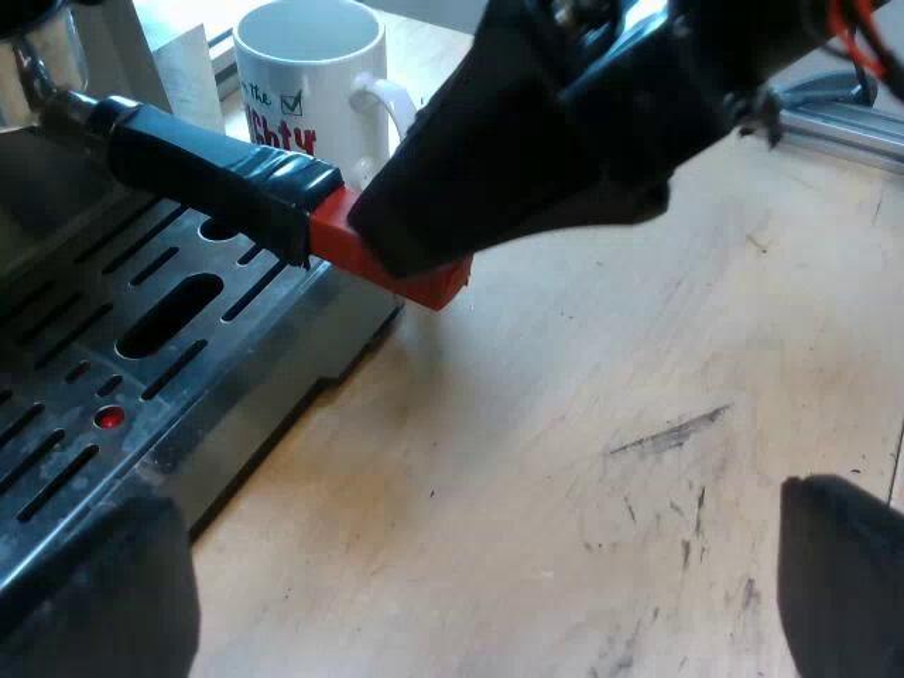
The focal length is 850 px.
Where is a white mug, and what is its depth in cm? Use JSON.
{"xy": [318, 95], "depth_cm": 44.8}
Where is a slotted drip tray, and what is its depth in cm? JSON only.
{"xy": [158, 314], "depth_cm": 36.1}
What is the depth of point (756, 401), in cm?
41.3
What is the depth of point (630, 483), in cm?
37.7
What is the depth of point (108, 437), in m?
0.31
